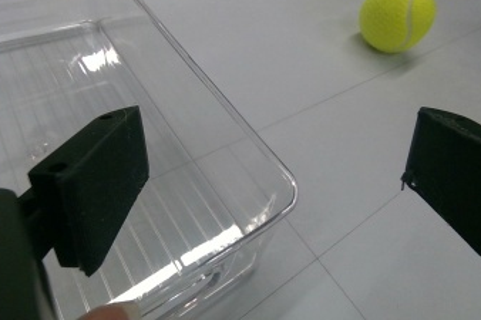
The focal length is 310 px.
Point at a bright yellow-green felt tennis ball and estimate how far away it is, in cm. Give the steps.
Position in the image: (396, 17)
Edge pixels: (359, 15), (434, 15)
Span in pixels = 434 - 359 = 75 px
True span: about 6.5 cm
Distance from the camera = focal length * true span / span in pixels = 310 * 6.5 / 75 = 26.9 cm
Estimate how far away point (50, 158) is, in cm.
6.7
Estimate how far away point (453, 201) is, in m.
0.08
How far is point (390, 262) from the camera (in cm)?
17.1
